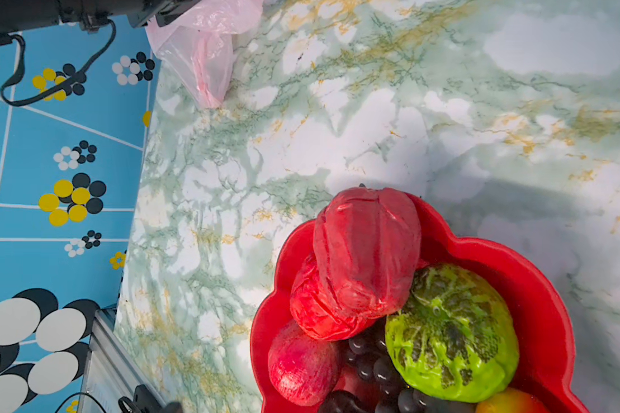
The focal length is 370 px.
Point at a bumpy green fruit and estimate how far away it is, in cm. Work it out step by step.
Location: (450, 336)
Edge pixels: (422, 392), (489, 284)
Apparent size = sqrt((489 - 422)^2 + (392 - 284)^2) = 127 px
True size ≈ 6.9 cm
Distance from the camera = focal length * true size / apparent size = 370 * 6.9 / 127 = 20.1 cm
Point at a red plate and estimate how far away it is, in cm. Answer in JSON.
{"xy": [539, 315], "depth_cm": 20.3}
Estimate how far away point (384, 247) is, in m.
0.21
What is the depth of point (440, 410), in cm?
8.2
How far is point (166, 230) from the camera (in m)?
0.55
